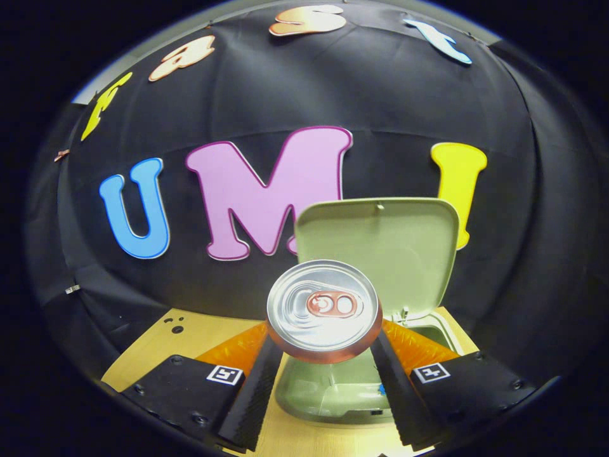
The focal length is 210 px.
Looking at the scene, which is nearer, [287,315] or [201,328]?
[287,315]

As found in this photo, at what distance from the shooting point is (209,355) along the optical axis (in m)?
0.076

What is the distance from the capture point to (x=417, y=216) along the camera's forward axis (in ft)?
0.620

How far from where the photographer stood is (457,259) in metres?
0.417

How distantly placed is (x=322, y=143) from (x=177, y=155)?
0.331 m

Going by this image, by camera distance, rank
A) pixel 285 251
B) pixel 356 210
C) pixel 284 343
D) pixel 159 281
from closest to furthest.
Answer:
pixel 284 343
pixel 356 210
pixel 285 251
pixel 159 281

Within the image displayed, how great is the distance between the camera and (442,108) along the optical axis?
283 mm

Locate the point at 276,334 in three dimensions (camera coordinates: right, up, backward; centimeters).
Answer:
(-1.4, -5.6, -8.3)

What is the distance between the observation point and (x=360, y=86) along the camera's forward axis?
0.297 metres

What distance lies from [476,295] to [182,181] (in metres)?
0.920

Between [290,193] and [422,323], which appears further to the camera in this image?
[290,193]

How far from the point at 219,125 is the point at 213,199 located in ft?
0.599

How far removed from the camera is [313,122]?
0.338 m

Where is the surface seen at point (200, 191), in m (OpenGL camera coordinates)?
(-0.235, 0.095, -0.408)

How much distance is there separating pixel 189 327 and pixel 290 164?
2.427 feet

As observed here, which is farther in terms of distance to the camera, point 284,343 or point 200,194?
point 200,194

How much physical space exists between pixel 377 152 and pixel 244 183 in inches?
10.64

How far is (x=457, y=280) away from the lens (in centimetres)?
44.2

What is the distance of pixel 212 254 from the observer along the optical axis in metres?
0.475

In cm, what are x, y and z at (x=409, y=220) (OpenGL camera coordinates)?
(10.9, 1.0, -19.3)

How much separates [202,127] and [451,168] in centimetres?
54.4

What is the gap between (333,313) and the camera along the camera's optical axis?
0.275ft

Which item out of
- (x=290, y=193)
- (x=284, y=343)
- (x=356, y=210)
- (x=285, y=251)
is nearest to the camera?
(x=284, y=343)
